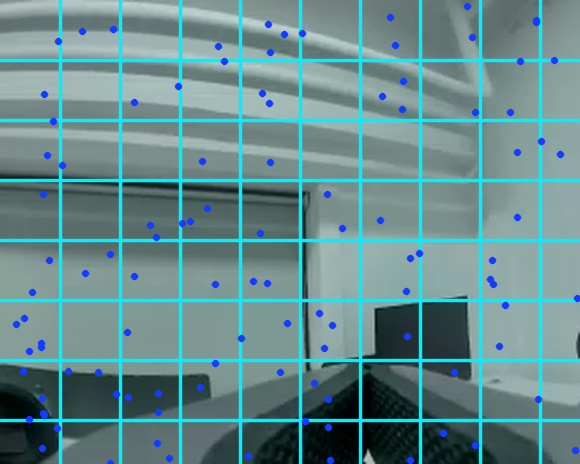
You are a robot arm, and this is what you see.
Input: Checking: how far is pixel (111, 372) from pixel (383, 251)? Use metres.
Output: 1.35
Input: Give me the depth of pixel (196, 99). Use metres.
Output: 1.20
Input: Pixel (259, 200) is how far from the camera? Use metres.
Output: 1.48
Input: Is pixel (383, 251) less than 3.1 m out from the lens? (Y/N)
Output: Y
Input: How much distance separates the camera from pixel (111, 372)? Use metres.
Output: 1.19
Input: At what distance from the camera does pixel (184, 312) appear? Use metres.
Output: 1.32
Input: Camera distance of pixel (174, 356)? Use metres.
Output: 1.27
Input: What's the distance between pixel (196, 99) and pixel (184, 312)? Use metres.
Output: 0.91
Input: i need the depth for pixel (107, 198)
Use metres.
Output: 1.35
